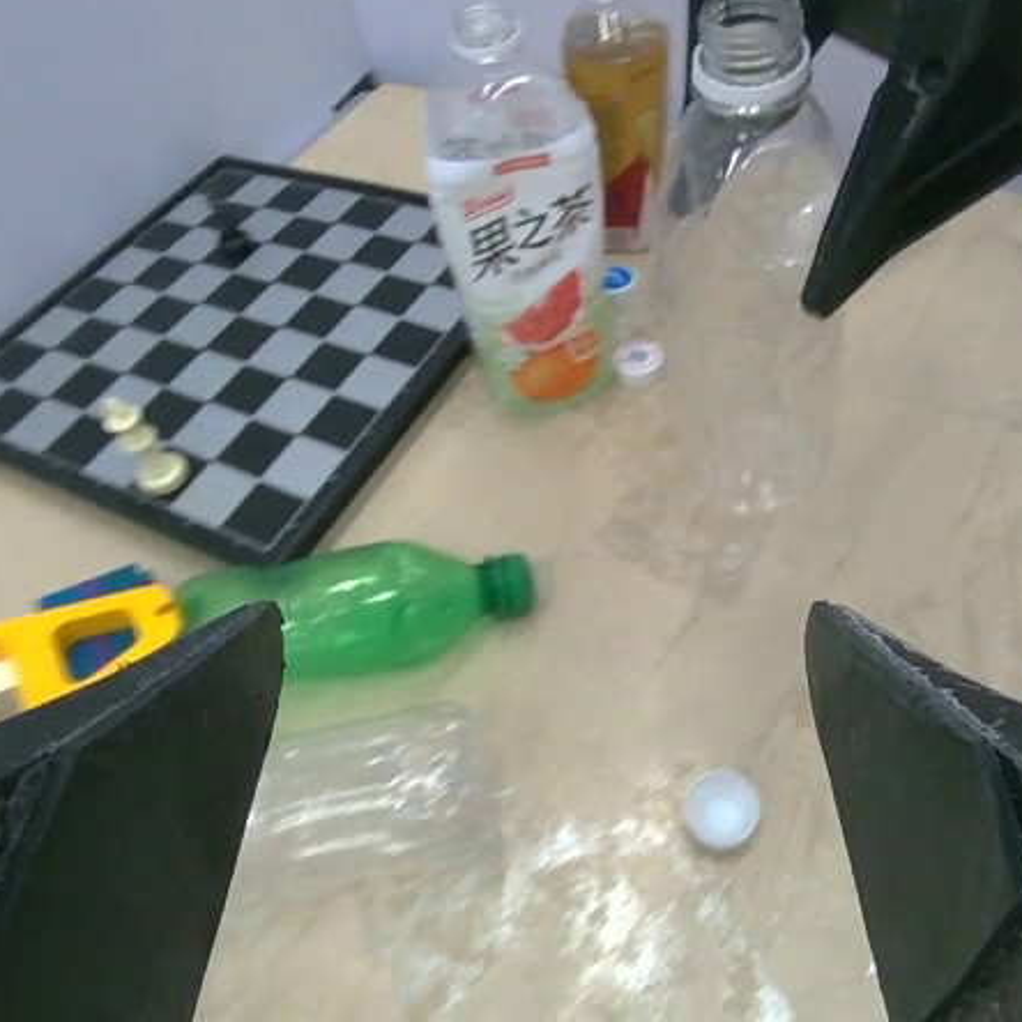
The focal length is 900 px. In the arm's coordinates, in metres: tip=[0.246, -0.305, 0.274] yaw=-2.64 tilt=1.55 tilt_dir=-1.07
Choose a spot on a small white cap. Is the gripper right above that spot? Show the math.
Small white cap: at (721, 802)
Going straight down, the gripper lands at: (653, 974)
Gap right in the picture: about 0.032 m
Gap up in the picture: about 0.061 m
Picture right, in the arm's axes = (cos(yaw), sin(yaw)) = (cos(-2.64), sin(-2.64)) = (-0.877, -0.481)
Picture up, in the arm's axes = (-sin(yaw), cos(yaw)) = (0.481, -0.877)
Move = gap right * picture right + gap up * picture up = 0.032 * (-0.877, -0.481) + 0.061 * (0.481, -0.877) = (0.001, -0.069) m
Goal = tip + move = (0.246, -0.305) + (0.001, -0.069) = (0.247, -0.374) m
Length of the move = sqrt(0.001^2 + (-0.069)^2) = 0.069 m
Lined up (within 0.02 m)? 0.069 >= 0.02, so no
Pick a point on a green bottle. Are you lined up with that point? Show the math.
Green bottle: at (383, 606)
Going straight down, the gripper lands at: (653, 974)
Gap right in the picture: about -0.110 m
Gap up in the picture: about 0.141 m
Picture right, in the arm's axes = (cos(yaw), sin(yaw)) = (cos(-2.64), sin(-2.64)) = (-0.877, -0.481)
Picture up, in the arm's axes = (-sin(yaw), cos(yaw)) = (0.481, -0.877)
Move = gap right * picture right + gap up * picture up = -0.110 * (-0.877, -0.481) + 0.141 * (0.481, -0.877) = (0.164, -0.071) m
Goal = tip + move = (0.246, -0.305) + (0.164, -0.071) = (0.410, -0.376) m
Length of the move = sqrt(0.164^2 + (-0.071)^2) = 0.179 m
Lined up (within 0.02 m)? 0.179 >= 0.02, so no
